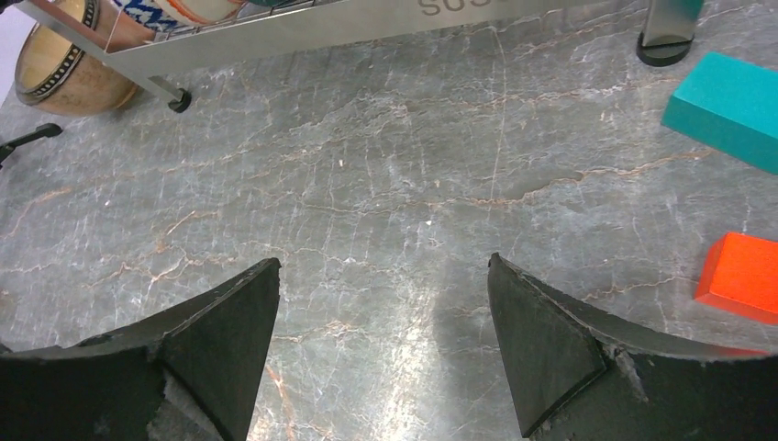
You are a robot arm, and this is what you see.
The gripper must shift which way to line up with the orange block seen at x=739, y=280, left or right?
Right

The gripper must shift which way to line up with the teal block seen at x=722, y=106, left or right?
Right

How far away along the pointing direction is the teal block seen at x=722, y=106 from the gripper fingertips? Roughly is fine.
About 6 centimetres

